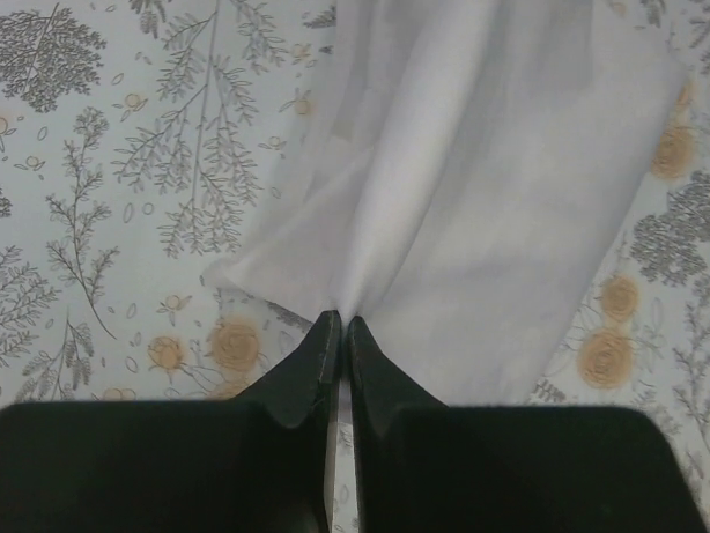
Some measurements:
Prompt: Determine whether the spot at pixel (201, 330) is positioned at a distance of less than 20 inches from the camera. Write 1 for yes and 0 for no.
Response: 1

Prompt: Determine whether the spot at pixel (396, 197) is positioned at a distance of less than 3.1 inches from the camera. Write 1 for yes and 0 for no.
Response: 0

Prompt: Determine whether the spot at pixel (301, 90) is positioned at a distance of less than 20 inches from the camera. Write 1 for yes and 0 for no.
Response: 1

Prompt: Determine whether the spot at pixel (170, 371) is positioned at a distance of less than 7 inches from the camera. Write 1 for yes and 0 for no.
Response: 0

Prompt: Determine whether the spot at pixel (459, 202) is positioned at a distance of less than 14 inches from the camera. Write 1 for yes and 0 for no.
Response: 1

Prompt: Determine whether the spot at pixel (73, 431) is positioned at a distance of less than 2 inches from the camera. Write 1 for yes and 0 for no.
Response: 1

